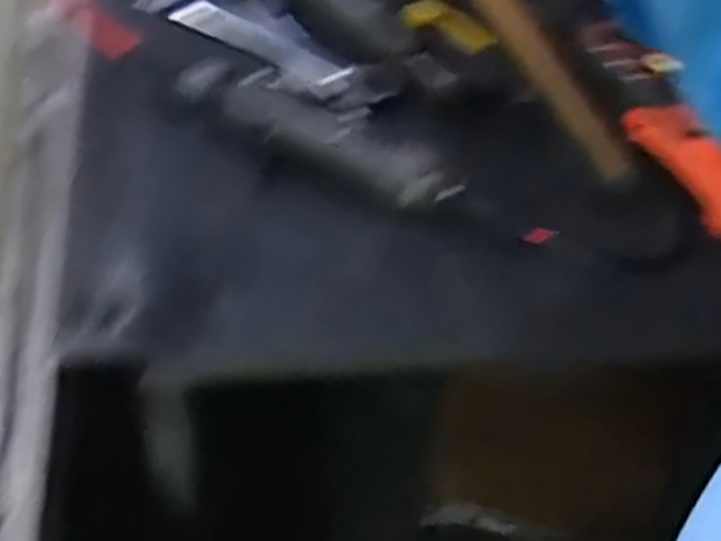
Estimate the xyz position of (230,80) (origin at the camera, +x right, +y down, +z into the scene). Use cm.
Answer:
(-8.2, -12.0, 65.6)

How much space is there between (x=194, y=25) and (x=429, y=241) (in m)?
0.242

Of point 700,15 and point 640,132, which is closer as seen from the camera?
point 700,15

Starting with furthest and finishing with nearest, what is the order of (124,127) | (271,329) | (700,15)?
1. (124,127)
2. (271,329)
3. (700,15)

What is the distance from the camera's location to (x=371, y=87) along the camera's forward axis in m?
0.690

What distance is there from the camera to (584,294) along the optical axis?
2.025 ft

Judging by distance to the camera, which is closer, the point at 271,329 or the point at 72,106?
the point at 271,329

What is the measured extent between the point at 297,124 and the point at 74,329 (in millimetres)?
186

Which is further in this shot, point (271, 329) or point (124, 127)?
point (124, 127)

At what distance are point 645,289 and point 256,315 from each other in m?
0.232

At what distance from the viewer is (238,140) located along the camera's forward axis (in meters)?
0.656

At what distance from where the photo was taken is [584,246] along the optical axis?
2.035 feet

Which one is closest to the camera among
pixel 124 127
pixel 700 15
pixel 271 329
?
pixel 700 15

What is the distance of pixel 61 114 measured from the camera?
0.692 meters

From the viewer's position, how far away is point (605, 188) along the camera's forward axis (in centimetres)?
63.9

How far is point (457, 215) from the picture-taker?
62.7 centimetres

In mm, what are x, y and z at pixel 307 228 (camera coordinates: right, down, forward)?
(-33, -26, 638)

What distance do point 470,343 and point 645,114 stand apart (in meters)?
0.185

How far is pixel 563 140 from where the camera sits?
65.0 cm

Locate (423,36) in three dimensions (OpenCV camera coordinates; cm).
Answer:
(4.3, -15.9, 70.3)

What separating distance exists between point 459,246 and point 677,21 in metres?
0.207

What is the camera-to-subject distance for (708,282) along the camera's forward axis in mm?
623

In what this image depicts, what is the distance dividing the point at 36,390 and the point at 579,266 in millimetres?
318
